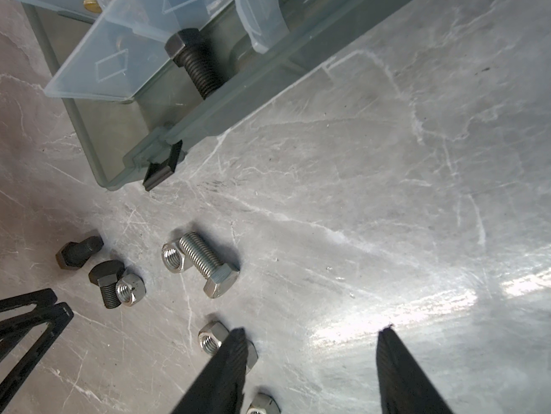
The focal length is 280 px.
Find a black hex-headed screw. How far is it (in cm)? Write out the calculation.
Location: (75, 253)
Opposite edges: (60, 267), (95, 236)
Span in pixels = sqrt((95 - 60)^2 + (267 - 236)^2) = 47 px
Physical span ≈ 4.6 cm
Distance = focal length * physical span / span in pixels = 280 * 4.6 / 47 = 27.4 cm
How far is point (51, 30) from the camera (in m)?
0.197
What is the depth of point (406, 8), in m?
0.147
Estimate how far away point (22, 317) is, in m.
0.222
